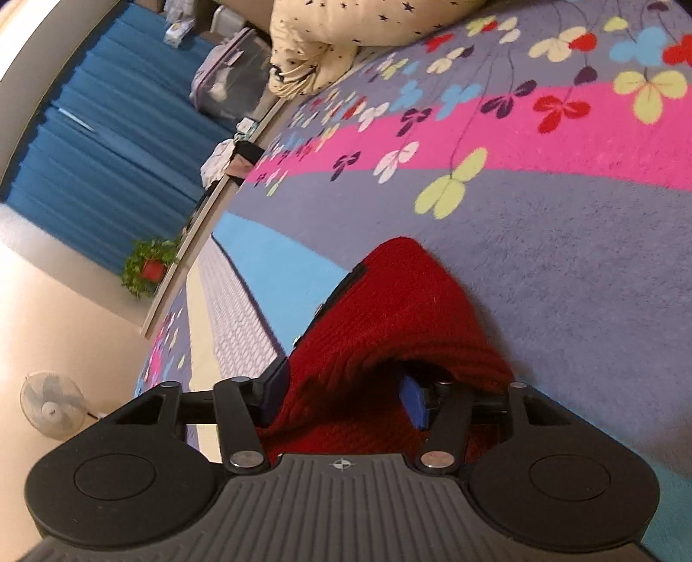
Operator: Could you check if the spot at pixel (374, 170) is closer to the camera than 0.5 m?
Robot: yes
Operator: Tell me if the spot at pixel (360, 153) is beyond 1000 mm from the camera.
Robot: no
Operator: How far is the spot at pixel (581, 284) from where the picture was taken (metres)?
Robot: roughly 0.126 m
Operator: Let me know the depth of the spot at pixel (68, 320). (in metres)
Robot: roughly 1.394 m
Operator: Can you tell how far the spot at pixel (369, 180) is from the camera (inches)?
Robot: roughly 14.4 in
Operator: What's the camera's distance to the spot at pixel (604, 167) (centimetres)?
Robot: roughly 13.5 cm
